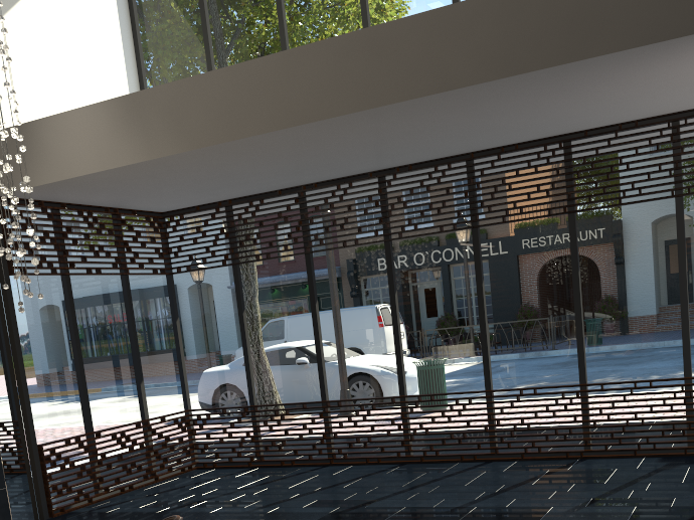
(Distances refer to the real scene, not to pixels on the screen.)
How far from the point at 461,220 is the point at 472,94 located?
2345 mm

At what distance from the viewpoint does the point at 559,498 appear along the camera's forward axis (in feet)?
20.1

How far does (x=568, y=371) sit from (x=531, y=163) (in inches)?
72.6

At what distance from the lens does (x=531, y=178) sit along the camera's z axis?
25.8 ft

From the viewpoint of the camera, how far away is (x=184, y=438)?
944 centimetres

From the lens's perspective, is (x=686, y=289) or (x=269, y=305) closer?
(x=686, y=289)

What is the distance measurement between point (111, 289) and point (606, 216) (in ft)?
15.6

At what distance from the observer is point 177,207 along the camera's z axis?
9376 mm

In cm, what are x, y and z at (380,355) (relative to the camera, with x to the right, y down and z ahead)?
(33, 93, 852)

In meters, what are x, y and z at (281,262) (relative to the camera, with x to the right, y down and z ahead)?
(-0.67, 0.03, 9.02)

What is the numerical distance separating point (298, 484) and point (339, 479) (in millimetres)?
388

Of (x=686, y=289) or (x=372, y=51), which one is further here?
(x=686, y=289)

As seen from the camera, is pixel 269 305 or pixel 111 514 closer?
pixel 111 514

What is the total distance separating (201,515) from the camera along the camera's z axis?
22.5ft

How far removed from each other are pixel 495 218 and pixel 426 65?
7.95 feet

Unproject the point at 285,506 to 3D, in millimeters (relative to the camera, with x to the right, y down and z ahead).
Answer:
(-510, 1996, 6882)

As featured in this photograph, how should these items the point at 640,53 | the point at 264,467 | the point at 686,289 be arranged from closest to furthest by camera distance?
1. the point at 640,53
2. the point at 686,289
3. the point at 264,467

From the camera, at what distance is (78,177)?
7196mm

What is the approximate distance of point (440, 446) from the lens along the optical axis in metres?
8.23

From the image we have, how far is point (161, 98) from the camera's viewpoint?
22.3 feet

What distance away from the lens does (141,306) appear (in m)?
9.16

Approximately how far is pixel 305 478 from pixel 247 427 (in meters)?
1.23

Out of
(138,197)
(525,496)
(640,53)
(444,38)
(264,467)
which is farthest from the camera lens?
(264,467)
